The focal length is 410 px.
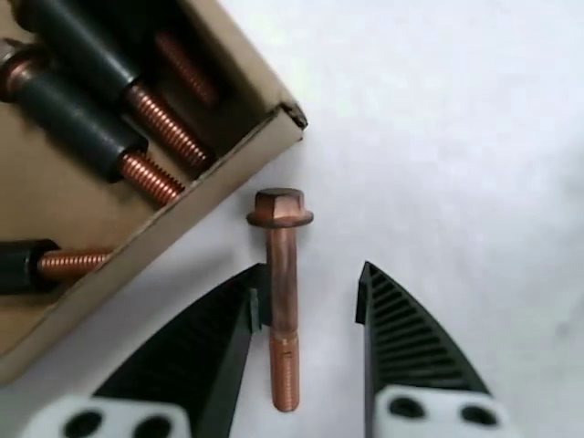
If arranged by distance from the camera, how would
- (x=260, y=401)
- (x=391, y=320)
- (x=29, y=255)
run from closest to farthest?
(x=391, y=320) < (x=29, y=255) < (x=260, y=401)

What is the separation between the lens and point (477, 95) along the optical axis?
0.138m

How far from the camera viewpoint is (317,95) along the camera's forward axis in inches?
5.62

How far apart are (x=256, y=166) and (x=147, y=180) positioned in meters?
0.035

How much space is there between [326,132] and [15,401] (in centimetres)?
16.0

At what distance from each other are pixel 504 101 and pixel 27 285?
6.50 inches

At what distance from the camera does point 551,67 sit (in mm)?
135

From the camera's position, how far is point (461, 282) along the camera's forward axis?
14.2cm

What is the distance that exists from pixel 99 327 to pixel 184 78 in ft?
0.319

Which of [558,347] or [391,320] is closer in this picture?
[391,320]

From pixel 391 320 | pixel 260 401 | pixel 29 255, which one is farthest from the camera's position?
pixel 260 401

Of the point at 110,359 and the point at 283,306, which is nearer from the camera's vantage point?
the point at 283,306

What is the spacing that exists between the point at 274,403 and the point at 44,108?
0.125 metres

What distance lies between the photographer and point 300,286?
0.485 feet

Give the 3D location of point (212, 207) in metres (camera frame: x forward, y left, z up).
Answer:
(0.143, 0.028, 0.004)

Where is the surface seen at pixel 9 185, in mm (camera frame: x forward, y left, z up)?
(151, 104, 12)

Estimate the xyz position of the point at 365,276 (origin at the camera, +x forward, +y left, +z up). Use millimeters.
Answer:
(127, -23, -18)

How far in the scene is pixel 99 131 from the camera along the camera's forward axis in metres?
0.128

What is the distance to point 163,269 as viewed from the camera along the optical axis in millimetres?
152

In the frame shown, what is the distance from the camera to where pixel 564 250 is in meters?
0.139

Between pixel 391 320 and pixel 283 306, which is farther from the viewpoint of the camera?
pixel 283 306

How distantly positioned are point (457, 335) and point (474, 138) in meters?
0.068

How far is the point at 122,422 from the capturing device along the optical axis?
7.1 centimetres
